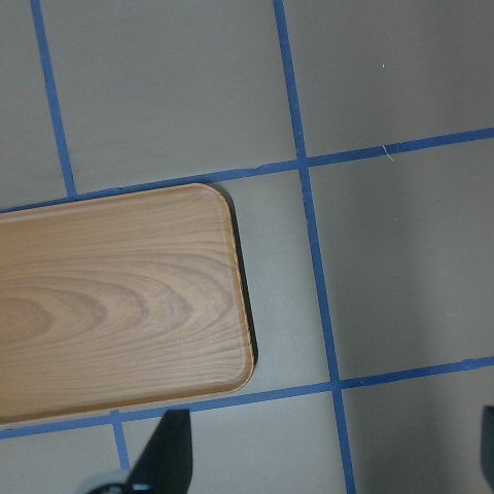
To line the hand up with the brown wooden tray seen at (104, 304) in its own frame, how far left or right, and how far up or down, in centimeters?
21.9 to the left and 4.1 down
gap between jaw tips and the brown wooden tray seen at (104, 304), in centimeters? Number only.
40.9
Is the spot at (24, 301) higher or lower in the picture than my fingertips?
higher
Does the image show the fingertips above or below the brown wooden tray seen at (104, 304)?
below
